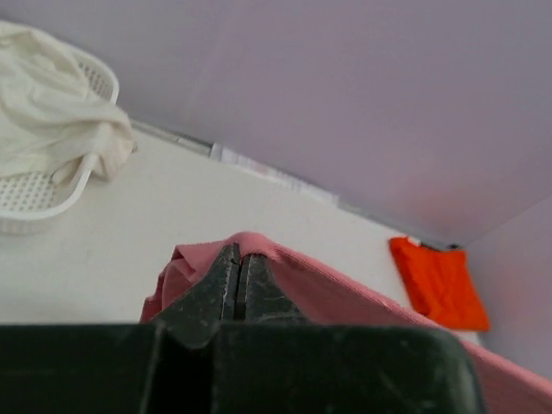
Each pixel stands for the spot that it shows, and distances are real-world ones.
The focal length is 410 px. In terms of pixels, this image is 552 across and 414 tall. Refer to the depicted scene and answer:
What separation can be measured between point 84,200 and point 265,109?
1.226ft

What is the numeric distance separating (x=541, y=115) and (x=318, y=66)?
0.447 m

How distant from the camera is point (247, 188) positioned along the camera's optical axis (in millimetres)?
824

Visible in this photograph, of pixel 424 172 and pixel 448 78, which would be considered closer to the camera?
pixel 448 78

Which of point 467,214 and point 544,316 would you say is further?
point 467,214

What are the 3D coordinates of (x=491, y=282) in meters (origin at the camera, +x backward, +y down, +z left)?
(-1.017, 0.187, -0.531)

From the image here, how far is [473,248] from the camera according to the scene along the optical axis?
109.8 centimetres

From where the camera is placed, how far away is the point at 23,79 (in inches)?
23.47

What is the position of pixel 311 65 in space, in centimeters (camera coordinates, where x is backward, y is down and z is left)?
(-72.5, -24.9, -6.3)

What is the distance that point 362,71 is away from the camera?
73.1 centimetres

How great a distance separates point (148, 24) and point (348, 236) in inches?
22.38

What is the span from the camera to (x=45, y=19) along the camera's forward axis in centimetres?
64.8

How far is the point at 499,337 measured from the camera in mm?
947

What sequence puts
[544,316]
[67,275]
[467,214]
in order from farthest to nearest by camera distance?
[467,214], [544,316], [67,275]

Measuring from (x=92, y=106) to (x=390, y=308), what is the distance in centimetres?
60.4

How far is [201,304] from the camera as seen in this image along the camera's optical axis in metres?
0.091

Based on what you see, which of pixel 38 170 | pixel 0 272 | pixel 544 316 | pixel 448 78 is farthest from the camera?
pixel 544 316

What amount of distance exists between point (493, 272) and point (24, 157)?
1039mm

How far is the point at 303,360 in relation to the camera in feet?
0.108

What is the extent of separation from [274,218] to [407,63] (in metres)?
0.371

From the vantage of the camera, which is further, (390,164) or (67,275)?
(390,164)

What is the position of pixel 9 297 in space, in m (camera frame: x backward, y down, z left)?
(-0.493, 0.113, 0.335)

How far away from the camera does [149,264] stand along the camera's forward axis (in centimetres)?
61.9
